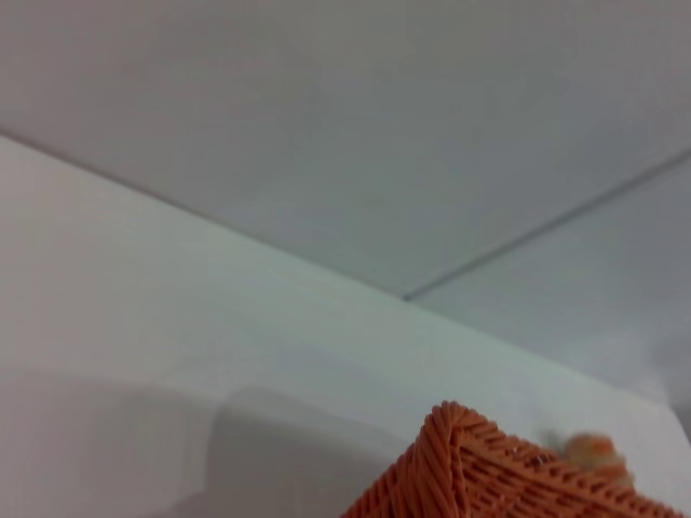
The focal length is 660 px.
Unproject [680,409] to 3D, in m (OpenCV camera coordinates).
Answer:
(0.391, 0.169, 0.759)

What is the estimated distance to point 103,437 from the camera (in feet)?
0.746

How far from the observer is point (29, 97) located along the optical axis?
245 millimetres

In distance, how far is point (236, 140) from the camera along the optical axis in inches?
10.93

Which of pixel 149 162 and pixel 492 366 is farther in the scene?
pixel 492 366

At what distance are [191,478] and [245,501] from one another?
1.04 inches

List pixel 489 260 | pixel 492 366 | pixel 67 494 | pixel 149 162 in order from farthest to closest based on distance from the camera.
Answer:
pixel 492 366, pixel 489 260, pixel 149 162, pixel 67 494

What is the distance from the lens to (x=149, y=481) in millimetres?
232

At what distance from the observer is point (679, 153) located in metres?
0.326

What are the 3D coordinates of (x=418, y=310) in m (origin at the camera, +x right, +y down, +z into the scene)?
(0.055, 0.033, 0.447)

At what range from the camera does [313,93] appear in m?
0.260

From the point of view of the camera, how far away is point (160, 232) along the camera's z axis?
0.297 m

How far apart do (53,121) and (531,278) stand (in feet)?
0.983

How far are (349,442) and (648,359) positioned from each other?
38.9cm

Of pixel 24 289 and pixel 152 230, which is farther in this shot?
pixel 152 230

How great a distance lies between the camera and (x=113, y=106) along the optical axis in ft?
0.830

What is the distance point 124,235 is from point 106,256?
0.016 metres

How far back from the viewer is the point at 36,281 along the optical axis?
23.8 cm

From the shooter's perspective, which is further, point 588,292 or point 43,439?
point 588,292

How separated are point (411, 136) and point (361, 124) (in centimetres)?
2.6

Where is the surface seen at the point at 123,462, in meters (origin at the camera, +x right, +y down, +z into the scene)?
(-0.074, 0.069, 0.229)

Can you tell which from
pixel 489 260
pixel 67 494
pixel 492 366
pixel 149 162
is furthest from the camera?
pixel 492 366

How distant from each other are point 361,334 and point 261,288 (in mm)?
77
